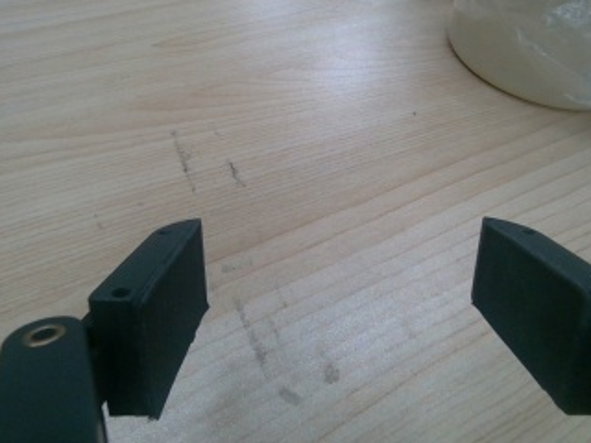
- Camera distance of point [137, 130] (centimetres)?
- Estimated at 21 centimetres.
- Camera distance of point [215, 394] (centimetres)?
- Estimated at 14 centimetres.
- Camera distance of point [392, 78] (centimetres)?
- Estimated at 24 centimetres.
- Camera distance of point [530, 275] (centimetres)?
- Estimated at 8 centimetres.
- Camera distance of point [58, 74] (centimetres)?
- Estimated at 23 centimetres.
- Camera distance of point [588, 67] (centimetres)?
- Estimated at 19 centimetres.
